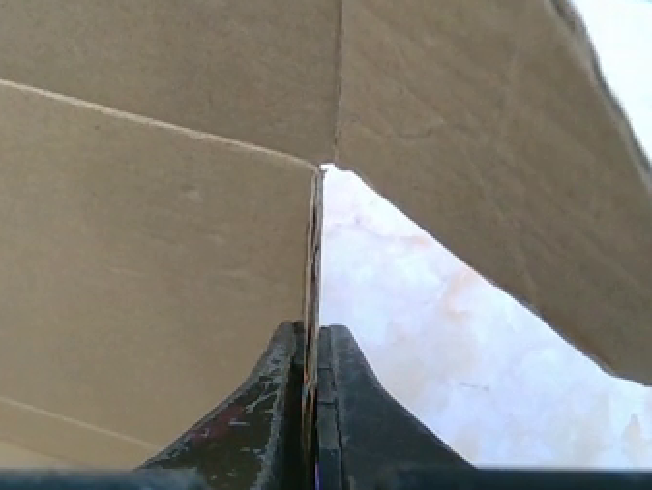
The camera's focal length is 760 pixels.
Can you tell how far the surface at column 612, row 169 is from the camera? 9.3 cm
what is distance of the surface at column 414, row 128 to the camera 10.2 cm
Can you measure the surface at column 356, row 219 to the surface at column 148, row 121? 26.3 cm
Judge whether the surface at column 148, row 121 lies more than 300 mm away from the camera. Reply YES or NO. NO
